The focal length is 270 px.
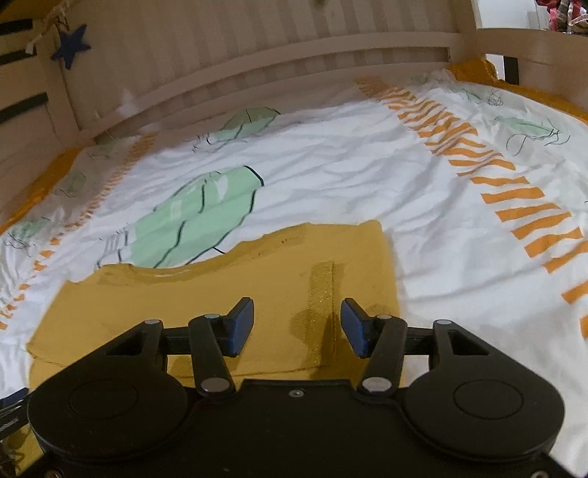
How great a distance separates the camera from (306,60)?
0.92 meters

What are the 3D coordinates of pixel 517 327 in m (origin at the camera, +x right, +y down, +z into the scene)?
(0.143, 0.057, 0.128)

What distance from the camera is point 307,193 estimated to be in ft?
1.08

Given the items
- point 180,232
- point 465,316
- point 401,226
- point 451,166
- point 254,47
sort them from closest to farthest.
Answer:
point 465,316, point 401,226, point 451,166, point 180,232, point 254,47

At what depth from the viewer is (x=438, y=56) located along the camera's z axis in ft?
2.78

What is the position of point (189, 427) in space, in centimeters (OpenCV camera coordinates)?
(-2.1, 3.7, 4.2)

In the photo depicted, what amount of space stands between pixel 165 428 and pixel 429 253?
215mm

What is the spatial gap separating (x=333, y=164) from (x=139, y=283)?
0.981 feet

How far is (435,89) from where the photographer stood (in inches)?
21.04

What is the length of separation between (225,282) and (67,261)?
1.310 feet

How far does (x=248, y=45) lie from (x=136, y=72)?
0.52 m

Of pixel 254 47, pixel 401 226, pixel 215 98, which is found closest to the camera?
pixel 401 226

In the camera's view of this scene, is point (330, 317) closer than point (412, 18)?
Yes

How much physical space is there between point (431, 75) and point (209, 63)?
34.15 inches

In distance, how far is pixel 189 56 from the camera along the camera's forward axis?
0.88 metres

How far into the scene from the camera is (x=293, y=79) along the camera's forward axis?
950 mm

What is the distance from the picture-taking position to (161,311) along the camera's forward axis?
0.22 m

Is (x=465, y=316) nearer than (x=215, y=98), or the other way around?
(x=465, y=316)

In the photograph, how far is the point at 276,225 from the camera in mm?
295

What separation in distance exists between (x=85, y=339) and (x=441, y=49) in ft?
4.53

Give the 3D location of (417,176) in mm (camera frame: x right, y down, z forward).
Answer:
(148, -79, 308)

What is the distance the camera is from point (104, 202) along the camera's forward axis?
59.4 centimetres

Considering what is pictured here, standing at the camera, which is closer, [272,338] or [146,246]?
[272,338]
